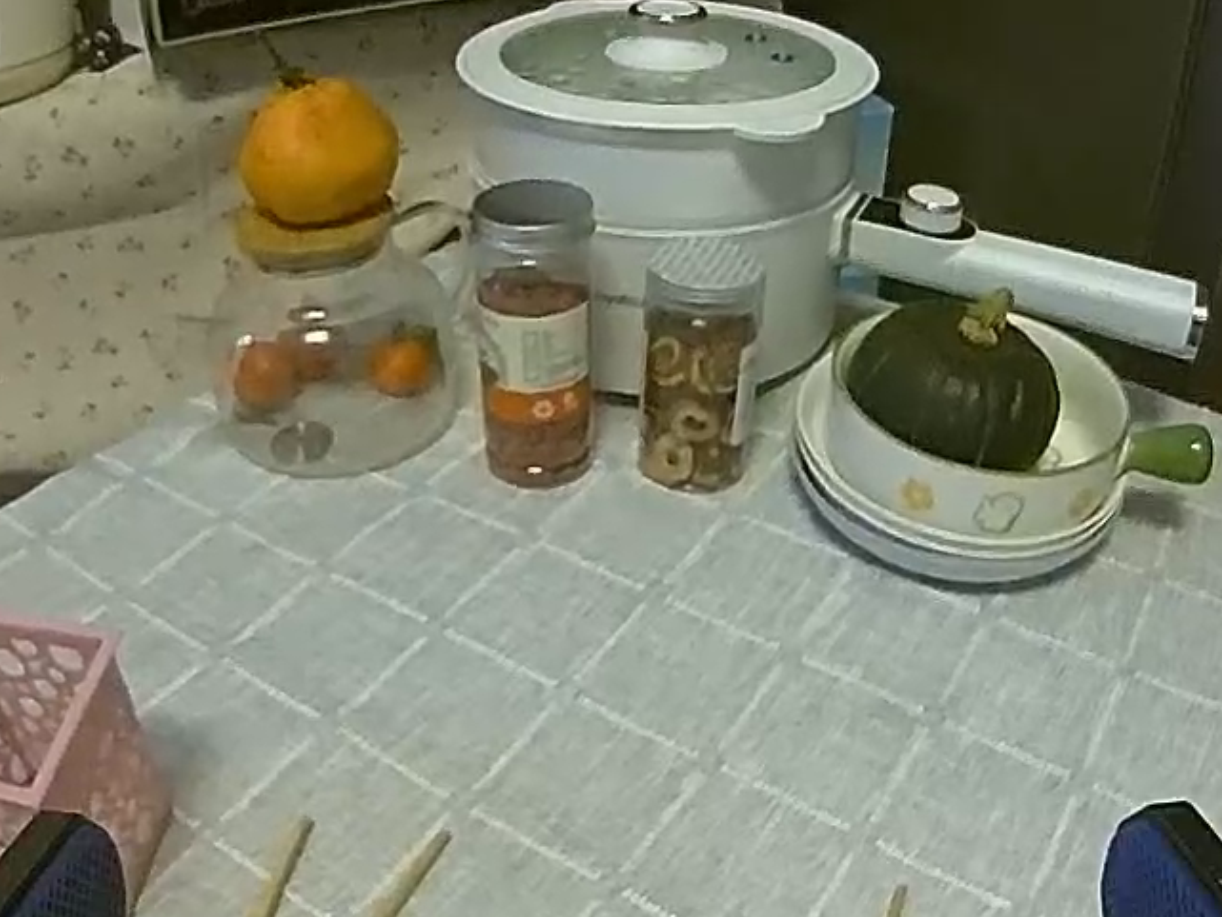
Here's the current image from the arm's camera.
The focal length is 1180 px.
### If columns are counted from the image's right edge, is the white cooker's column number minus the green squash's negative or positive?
positive

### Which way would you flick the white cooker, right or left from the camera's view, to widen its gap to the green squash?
left

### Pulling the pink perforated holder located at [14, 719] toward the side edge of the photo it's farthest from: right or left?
right

